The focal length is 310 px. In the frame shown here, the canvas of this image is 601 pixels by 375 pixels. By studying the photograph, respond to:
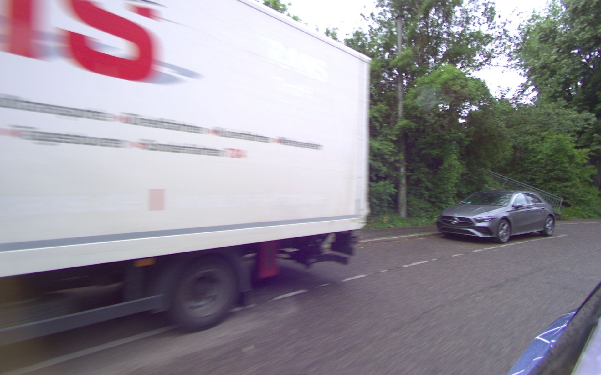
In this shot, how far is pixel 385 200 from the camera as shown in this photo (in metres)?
12.2

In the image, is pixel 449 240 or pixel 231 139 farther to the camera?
pixel 449 240

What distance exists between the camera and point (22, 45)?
2.07 metres

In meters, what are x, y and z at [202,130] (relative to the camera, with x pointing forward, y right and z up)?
(2.92, -0.89, 0.48)

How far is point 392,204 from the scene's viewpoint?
46.6 feet

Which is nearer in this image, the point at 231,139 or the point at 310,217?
the point at 231,139

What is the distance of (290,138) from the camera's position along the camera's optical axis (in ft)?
12.0

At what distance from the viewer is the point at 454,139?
12.4 metres

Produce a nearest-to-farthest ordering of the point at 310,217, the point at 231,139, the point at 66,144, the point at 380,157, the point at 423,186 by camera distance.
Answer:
the point at 66,144, the point at 231,139, the point at 310,217, the point at 380,157, the point at 423,186

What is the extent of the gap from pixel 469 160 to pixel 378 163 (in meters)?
5.61

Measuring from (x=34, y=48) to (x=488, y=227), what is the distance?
31.5 ft

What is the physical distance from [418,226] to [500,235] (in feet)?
10.3

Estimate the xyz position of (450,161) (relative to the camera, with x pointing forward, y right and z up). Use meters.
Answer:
(12.39, 6.15, 0.88)

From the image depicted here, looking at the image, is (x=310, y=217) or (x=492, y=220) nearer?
(x=310, y=217)

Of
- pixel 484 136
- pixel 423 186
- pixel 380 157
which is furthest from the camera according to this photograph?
pixel 484 136

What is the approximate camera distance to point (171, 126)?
2743 millimetres

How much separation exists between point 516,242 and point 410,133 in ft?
24.3

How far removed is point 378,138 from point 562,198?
13241 mm

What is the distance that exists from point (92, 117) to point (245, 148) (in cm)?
137

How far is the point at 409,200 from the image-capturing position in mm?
13363

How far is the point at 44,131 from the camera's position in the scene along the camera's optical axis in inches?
84.3

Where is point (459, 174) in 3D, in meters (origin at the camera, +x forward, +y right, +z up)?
(13.85, 7.29, 0.42)

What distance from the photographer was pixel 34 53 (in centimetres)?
211
